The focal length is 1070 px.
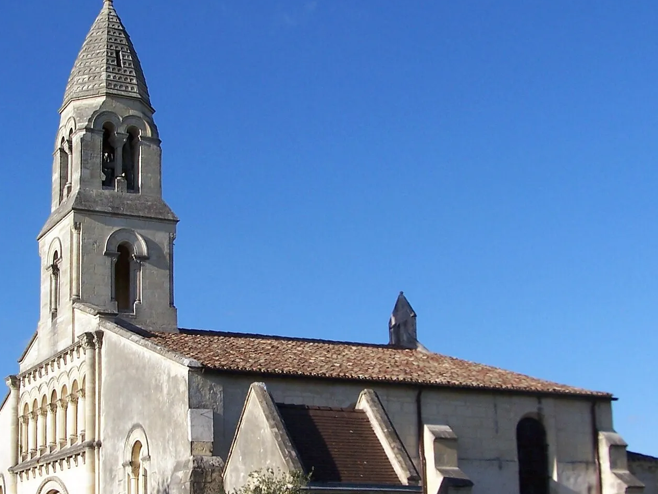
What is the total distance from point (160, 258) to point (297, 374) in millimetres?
8856

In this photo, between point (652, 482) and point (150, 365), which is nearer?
point (150, 365)

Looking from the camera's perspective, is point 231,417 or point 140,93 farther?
point 140,93

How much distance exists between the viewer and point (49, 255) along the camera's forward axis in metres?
36.7

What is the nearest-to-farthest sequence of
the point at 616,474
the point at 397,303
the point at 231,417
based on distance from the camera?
the point at 231,417
the point at 616,474
the point at 397,303

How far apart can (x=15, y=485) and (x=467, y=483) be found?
56.9ft

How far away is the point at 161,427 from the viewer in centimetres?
2771

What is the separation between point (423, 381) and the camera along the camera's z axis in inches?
1203

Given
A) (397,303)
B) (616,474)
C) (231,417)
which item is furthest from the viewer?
(397,303)

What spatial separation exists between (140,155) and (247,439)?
46.0ft

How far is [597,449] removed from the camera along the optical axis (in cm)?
3355

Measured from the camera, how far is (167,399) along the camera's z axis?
27.5 m

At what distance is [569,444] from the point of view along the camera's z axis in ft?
109

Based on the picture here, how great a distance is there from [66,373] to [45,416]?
8.27ft

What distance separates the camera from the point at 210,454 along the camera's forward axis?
26.1 m

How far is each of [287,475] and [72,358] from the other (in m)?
12.5

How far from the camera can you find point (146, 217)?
35594mm

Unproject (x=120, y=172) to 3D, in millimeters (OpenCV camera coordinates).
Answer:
(-6997, -2502, 36128)

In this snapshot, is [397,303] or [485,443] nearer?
[485,443]

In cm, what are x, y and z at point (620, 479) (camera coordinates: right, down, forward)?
(891, 710, 3271)

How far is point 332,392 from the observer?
2919cm

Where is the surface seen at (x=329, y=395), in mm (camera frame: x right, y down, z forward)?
(0, 4055, 29125)

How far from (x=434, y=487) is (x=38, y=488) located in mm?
13748
